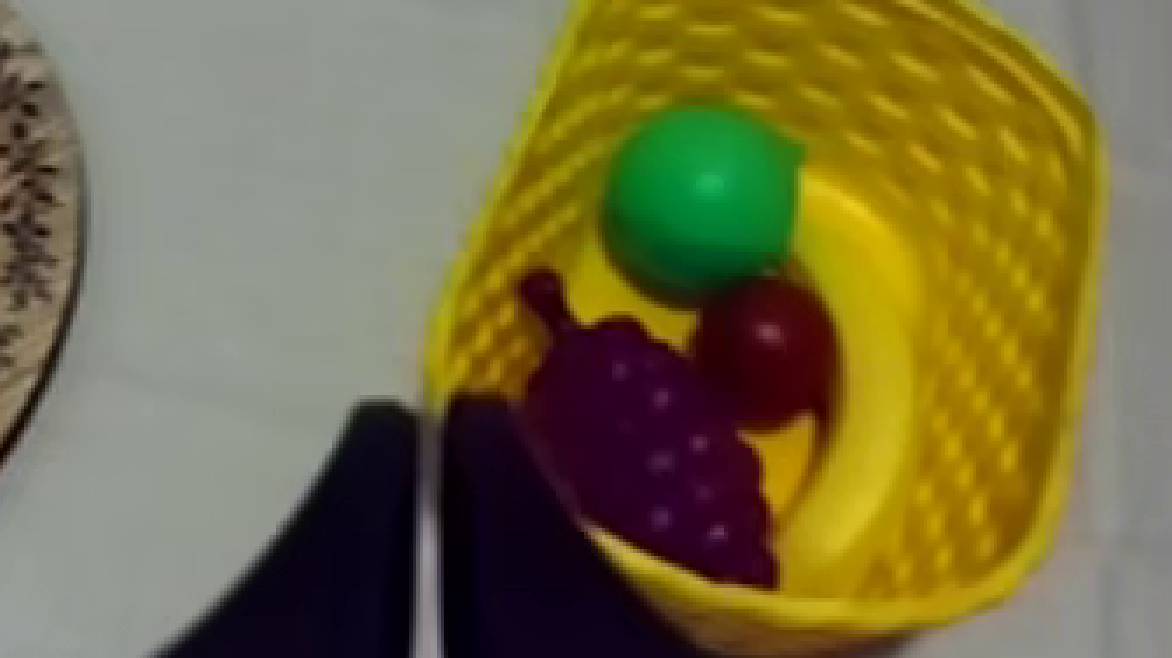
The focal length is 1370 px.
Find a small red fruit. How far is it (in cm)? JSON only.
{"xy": [771, 344], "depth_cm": 41.7}
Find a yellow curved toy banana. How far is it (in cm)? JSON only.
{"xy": [886, 358], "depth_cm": 45.0}
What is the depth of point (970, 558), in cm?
35.9
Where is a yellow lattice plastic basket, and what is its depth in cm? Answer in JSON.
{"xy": [1005, 222], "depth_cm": 43.8}
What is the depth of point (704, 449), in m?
0.383
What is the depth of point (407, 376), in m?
0.446
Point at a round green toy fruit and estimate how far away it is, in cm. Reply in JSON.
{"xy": [701, 197], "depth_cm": 42.5}
